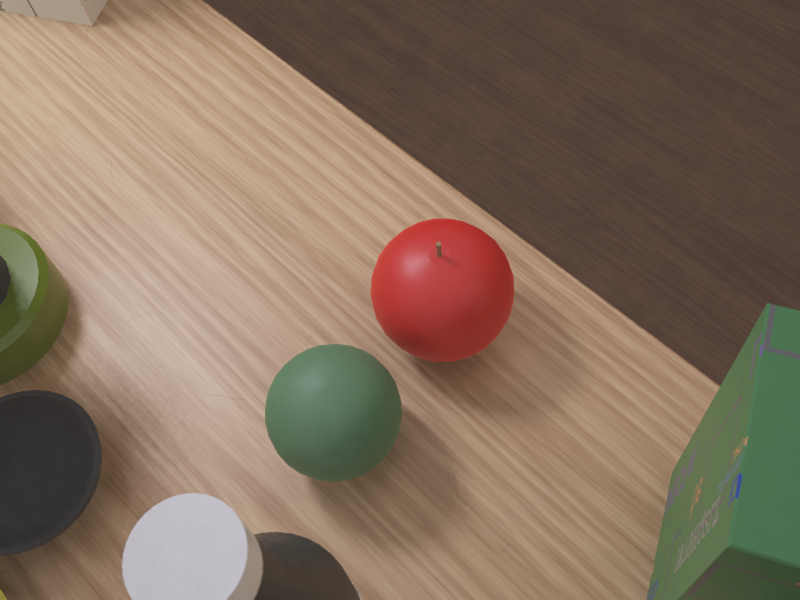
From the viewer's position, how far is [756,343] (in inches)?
11.73

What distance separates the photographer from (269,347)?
0.500 m

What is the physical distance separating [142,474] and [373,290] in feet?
0.505

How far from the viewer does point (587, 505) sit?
443mm

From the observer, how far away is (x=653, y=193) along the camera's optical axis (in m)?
1.272

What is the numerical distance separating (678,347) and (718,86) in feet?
1.465

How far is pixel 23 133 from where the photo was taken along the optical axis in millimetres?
591

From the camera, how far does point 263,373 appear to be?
49.3cm

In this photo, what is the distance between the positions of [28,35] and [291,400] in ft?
1.258

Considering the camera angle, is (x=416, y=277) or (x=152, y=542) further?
(x=416, y=277)

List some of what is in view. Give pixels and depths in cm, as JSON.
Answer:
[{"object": "ball", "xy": [333, 412], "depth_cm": 40.9}]

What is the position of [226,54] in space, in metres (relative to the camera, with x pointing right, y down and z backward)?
(-0.117, -0.166, -0.611)

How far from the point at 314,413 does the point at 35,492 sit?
16.6 cm

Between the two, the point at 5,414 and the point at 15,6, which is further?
the point at 15,6

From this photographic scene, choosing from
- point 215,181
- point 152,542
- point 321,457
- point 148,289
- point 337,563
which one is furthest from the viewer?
point 215,181

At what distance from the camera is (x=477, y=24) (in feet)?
4.780

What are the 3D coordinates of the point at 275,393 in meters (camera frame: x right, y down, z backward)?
(-0.058, 0.044, -0.424)

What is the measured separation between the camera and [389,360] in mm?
490
